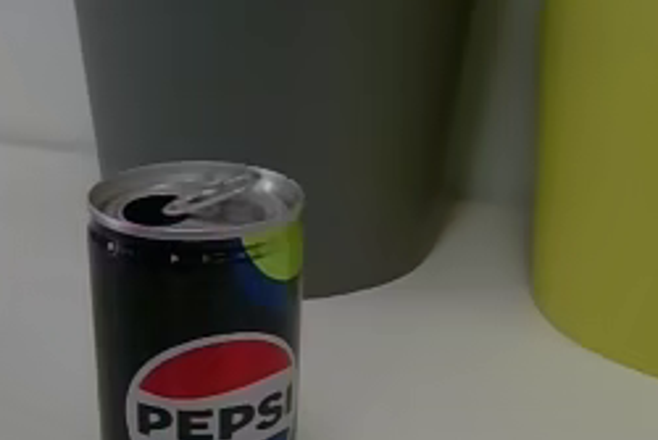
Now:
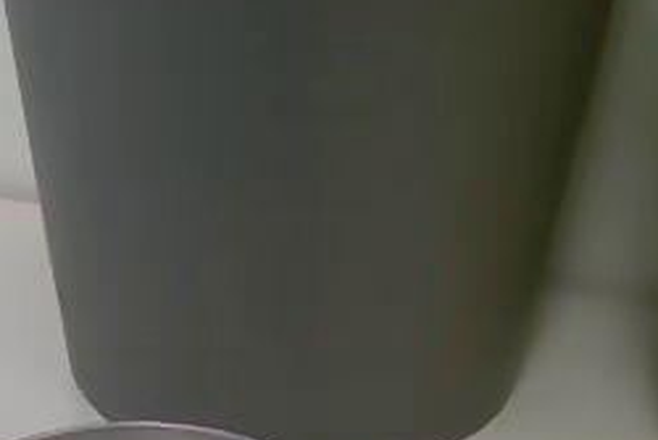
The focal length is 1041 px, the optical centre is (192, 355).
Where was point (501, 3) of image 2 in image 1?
out of view
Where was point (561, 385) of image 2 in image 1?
[461, 255]
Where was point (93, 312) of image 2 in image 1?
hidden
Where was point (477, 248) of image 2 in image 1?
[389, 144]
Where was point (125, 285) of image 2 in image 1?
hidden
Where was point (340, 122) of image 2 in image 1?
[296, 57]
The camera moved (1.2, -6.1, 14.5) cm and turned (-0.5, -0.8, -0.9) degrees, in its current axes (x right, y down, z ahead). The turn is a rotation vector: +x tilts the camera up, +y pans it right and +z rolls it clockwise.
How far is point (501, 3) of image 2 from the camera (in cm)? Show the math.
Match in image 1: out of view, so can't triangulate
Estimated depth ≈ 24.3 cm
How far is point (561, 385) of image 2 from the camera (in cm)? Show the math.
Match in image 1: (461, 255)
Lens distortion: small
Without the rotation = (461, 255) rotated by (0.5, 0.8, 0.9) degrees = (478, 250)
Disparity in y = 250 - 385 = -135 px
Pixels from centre = 250 - 355 = -105 px
Depth = (focal length · move down - pixels from centre · move ahead) / disparity = (1041 · (-6.1) - (-105) · 14.5) / (-135) = (-6350.1 - (-1522.5)) / (-135) = -4827.6 / (-135) = 35.8 cm
